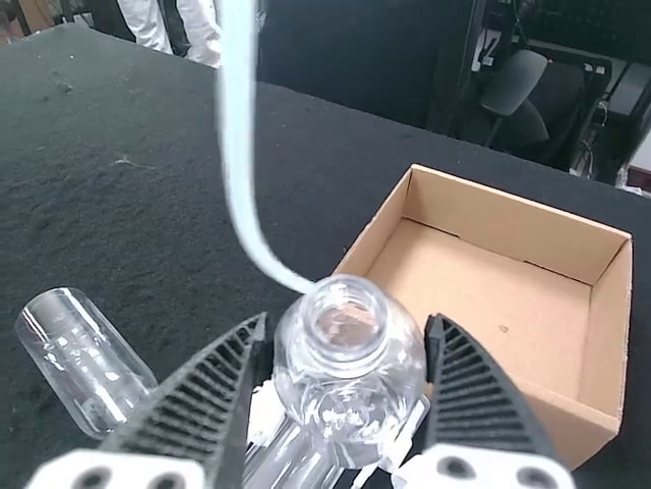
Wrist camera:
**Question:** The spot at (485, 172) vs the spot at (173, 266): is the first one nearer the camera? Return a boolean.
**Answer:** False

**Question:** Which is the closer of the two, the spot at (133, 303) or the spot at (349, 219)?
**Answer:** The spot at (133, 303).

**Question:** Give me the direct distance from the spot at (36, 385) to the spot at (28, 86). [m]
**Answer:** Around 0.416 m.

